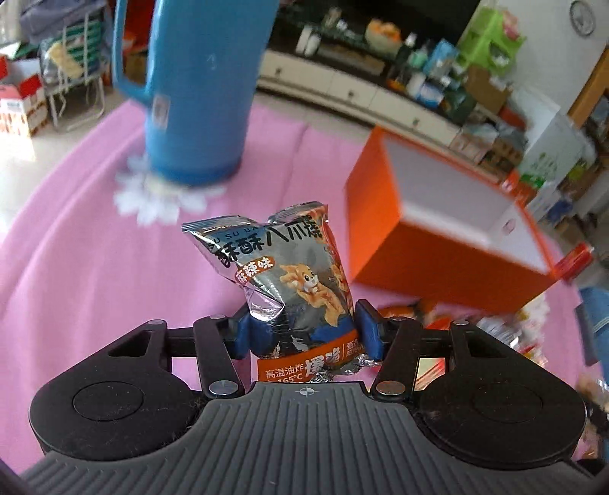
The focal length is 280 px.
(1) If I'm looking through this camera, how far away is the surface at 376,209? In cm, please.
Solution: About 27.0 cm from the camera.
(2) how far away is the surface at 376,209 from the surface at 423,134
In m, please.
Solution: About 1.451 m apart.
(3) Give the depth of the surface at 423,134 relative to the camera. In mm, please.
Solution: The camera is 1470 mm from the surface at 423,134.
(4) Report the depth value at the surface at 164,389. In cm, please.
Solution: Depth: 5.5 cm.
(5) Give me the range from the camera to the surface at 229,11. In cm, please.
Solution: I'd estimate 17.7 cm.
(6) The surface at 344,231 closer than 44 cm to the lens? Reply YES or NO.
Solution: YES.
